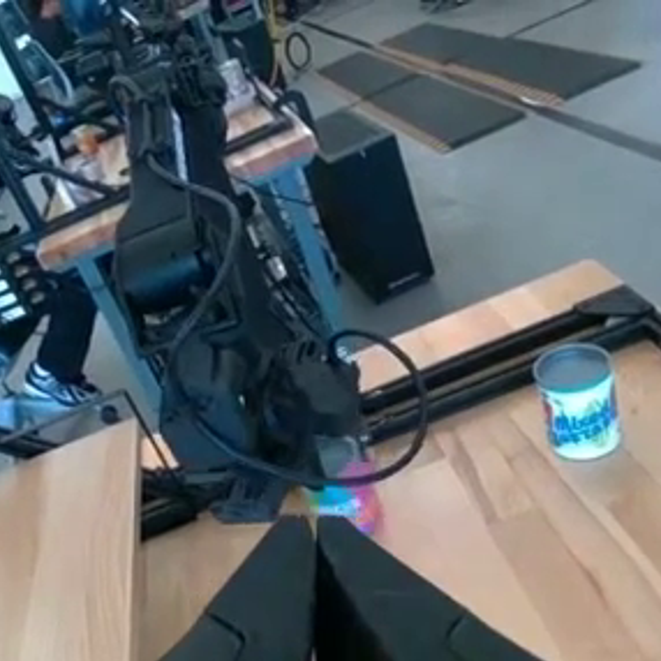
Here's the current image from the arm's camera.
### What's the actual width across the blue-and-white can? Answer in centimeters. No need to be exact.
6

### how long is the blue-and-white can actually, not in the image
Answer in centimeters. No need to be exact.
10

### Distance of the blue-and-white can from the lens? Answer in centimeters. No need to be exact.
66

